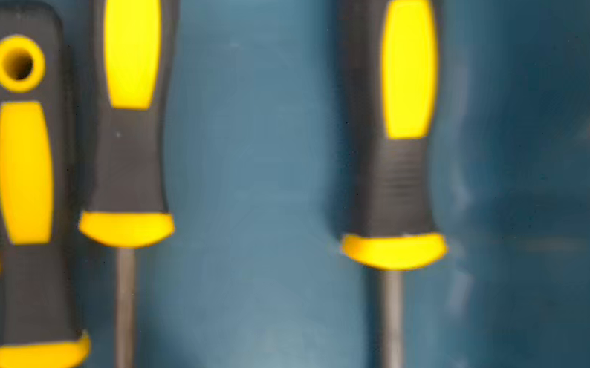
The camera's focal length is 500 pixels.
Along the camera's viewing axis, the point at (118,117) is 8.0cm out.
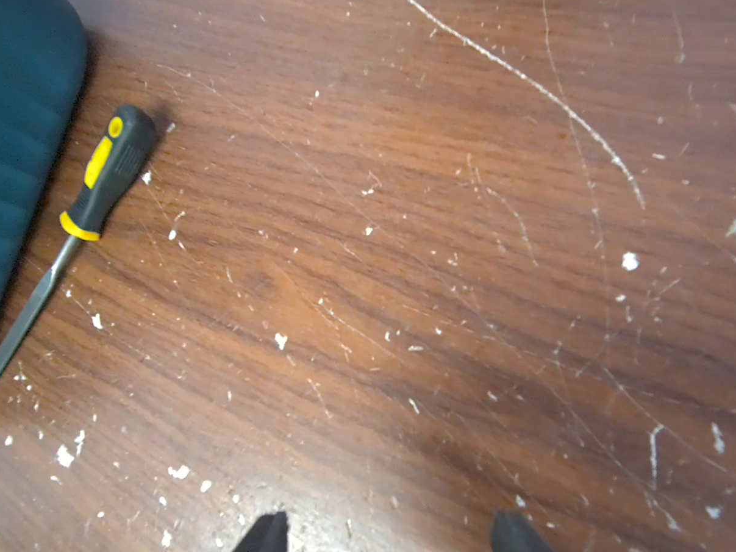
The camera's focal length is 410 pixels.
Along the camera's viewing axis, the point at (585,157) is 14.2cm out.
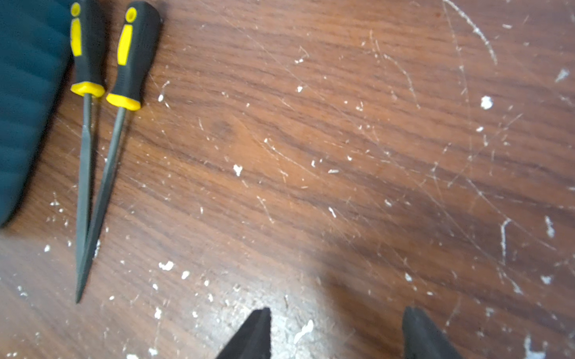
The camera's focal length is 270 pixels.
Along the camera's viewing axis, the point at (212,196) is 15.8cm out.
